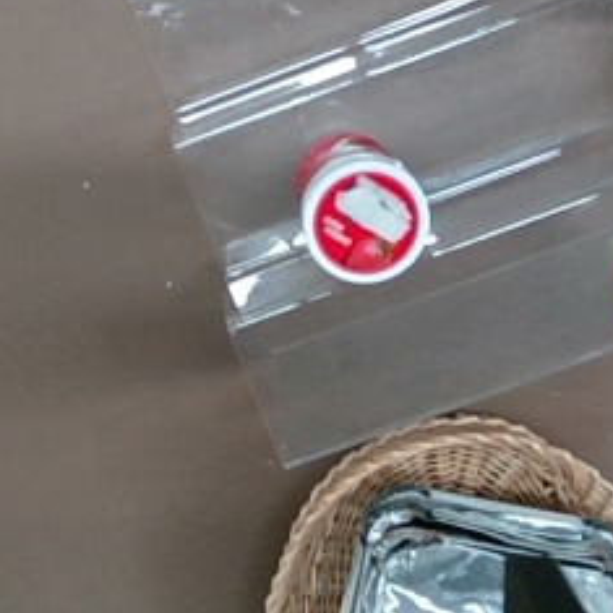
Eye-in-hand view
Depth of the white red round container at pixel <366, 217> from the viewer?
About 407 mm.
